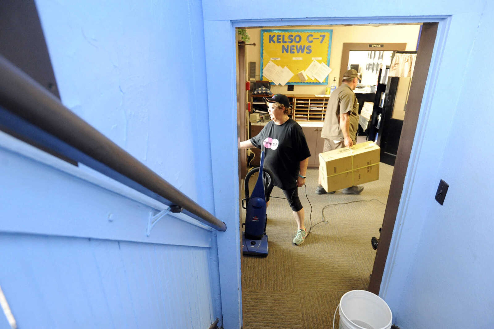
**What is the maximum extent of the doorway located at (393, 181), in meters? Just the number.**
2.14

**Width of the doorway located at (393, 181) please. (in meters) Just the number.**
1.04

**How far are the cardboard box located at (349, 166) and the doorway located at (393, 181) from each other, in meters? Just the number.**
1.21

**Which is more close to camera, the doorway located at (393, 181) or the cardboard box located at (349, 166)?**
doorway

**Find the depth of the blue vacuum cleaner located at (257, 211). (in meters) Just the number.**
3.18

